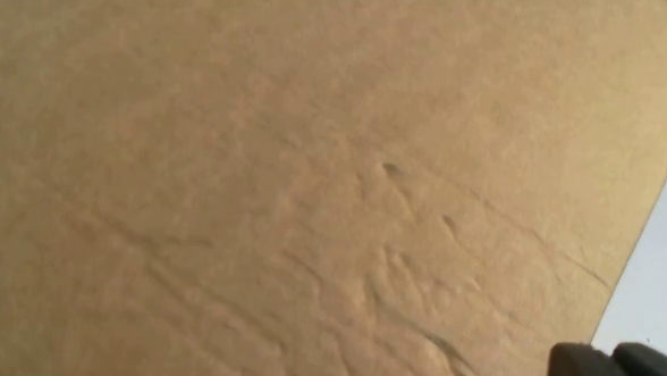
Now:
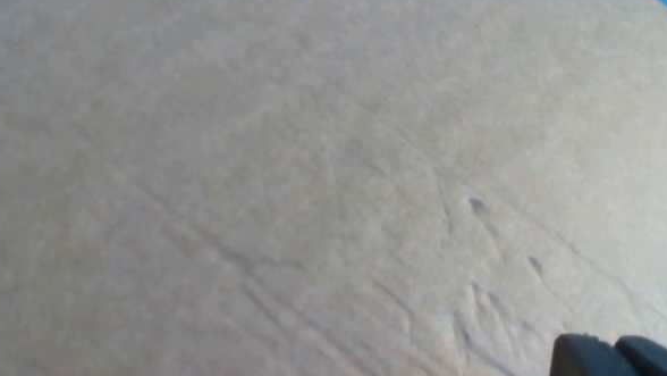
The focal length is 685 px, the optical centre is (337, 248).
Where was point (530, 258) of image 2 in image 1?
[443, 217]
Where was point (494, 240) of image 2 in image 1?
[406, 203]
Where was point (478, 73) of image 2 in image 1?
[393, 40]
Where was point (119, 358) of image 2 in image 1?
[20, 347]
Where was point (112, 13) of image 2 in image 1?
[13, 10]
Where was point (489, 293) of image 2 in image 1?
[401, 254]
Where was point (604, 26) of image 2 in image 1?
out of view
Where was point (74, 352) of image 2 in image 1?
out of view
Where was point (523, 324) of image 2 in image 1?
[435, 281]
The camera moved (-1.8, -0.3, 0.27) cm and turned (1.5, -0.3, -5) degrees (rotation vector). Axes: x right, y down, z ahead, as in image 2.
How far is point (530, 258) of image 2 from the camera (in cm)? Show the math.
In image 1: (443, 217)
Lens distortion: small
Without the rotation = (443, 217) rotated by (-1.5, 0.3, 5) degrees = (448, 244)
Parallax in x = 448 − 530 = -82 px
Pixels from centre = 448 − 337 = 111 px
Depth = (focal length × move right − pixels from centre × move ahead) / parallax = (685 × (-1.8) − 111 × 0.27) / (-82) = (-1233 − 29.97) / (-82) = -1262.97 / (-82) = 15.4 cm
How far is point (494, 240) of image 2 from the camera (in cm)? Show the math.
In image 1: (406, 203)
Lens distortion: small
Without the rotation = (406, 203) rotated by (-1.5, 0.3, 5) degrees = (412, 227)
Parallax in x = 412 − 494 = -82 px
Pixels from centre = 412 − 337 = 75 px
Depth = (focal length × move right − pixels from centre × move ahead) / parallax = (685 × (-1.8) − 75 × 0.27) / (-82) = (-1233 − 20.25) / (-82) = -1253.25 / (-82) = 15.3 cm
